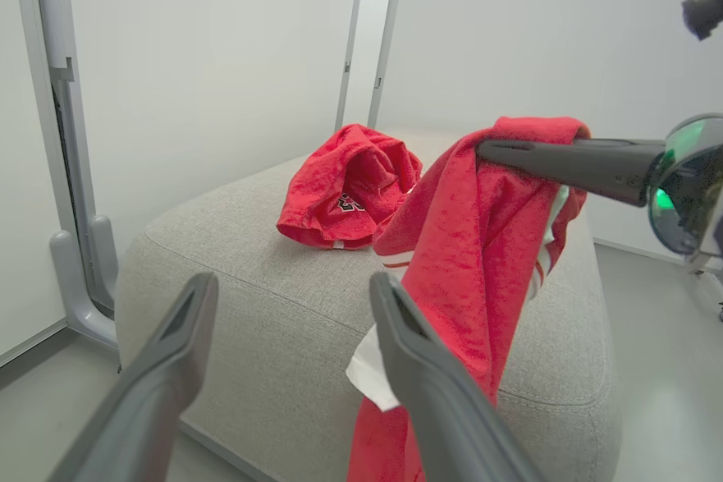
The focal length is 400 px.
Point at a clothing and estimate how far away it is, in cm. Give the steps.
Pixel: (356, 176)
Edges: (305, 244), (388, 137)
Apparent size = √((388 - 305)² + (244 - 137)²) = 135 px
Actual size ≈ 14.8 cm
Depth = focal length · actual size / apparent size = 400 · 14.8 / 135 = 43.9 cm
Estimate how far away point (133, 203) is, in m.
0.777
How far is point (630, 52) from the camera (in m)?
1.009
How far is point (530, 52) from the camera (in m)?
1.118
